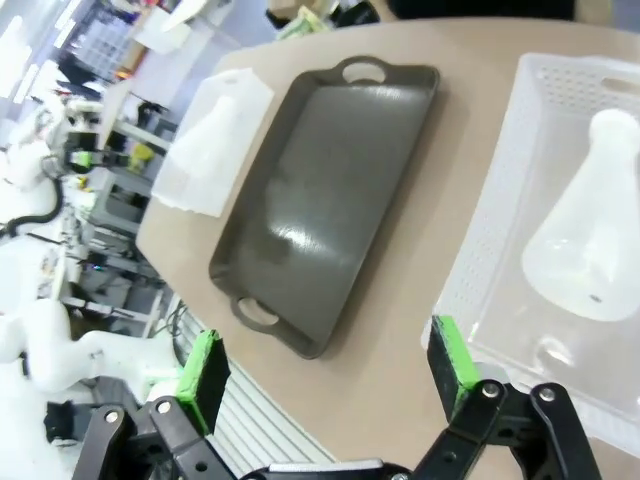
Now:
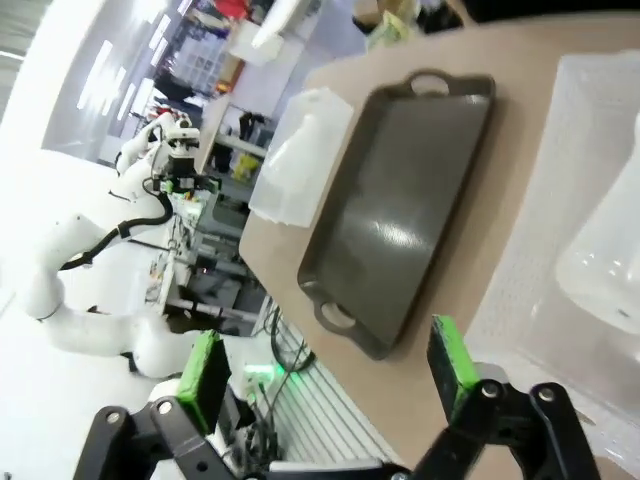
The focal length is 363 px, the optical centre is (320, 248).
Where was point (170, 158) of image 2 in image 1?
[71, 135]
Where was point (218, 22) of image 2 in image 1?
[128, 6]
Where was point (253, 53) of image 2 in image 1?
[157, 41]
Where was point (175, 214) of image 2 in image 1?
[68, 205]
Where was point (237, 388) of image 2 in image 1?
[138, 393]
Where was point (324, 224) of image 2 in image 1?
[239, 213]
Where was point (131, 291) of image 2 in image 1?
[22, 288]
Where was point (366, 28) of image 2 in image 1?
[279, 22]
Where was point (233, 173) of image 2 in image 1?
[126, 164]
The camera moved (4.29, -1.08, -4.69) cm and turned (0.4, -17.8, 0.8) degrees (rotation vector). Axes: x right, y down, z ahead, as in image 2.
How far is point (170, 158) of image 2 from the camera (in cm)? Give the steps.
Match in image 1: (71, 135)
Lens distortion: too large to triangulate
Depth by eye: about 75.5 cm
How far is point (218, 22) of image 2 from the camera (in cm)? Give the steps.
Match in image 1: (128, 6)
Lens distortion: too large to triangulate
Depth by eye: about 508.3 cm
